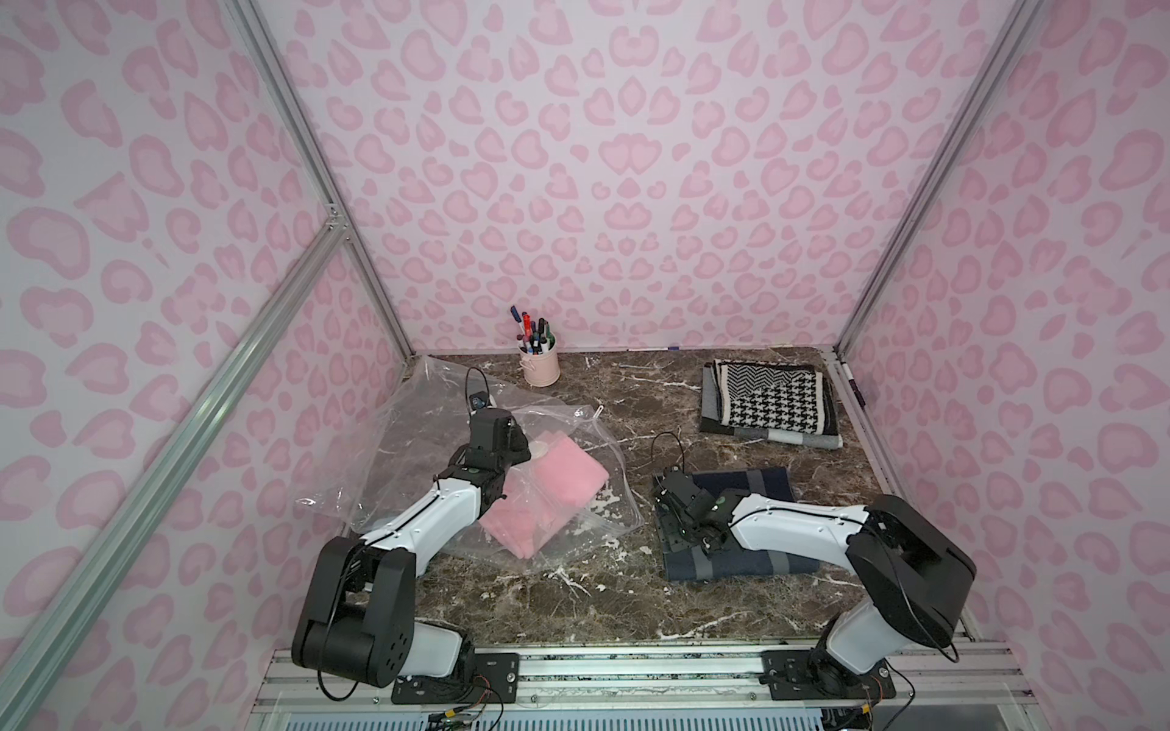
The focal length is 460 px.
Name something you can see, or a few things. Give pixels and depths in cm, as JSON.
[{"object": "zigzag patterned folded blanket", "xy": [730, 376], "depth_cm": 108.9}, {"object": "houndstooth black white blanket", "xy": [754, 394], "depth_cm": 106.3}, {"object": "grey black checked blanket", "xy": [830, 438], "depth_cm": 102.2}, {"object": "blue capped pen", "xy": [514, 312], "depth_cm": 108.6}]
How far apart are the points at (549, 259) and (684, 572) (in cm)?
73.3
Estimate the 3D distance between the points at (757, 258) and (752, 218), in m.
0.108
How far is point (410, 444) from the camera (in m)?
1.053
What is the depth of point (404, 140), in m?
0.864
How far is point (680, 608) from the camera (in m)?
0.824
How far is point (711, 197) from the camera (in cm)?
95.7
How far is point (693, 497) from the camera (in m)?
0.712
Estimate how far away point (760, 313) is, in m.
1.186
